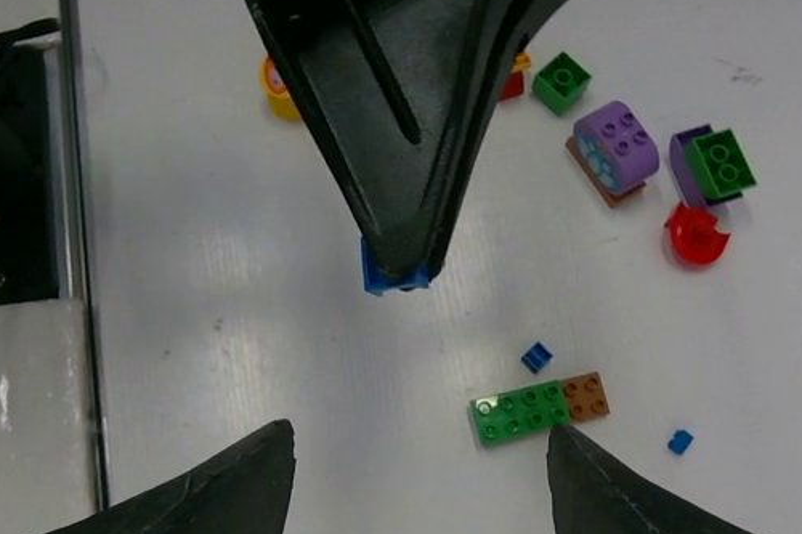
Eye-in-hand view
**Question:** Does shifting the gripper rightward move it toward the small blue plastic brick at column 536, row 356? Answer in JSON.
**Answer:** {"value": true}

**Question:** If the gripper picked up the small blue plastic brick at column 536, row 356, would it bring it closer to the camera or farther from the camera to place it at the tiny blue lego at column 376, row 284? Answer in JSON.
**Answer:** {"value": "closer"}

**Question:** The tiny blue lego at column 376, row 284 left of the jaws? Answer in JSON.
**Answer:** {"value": true}

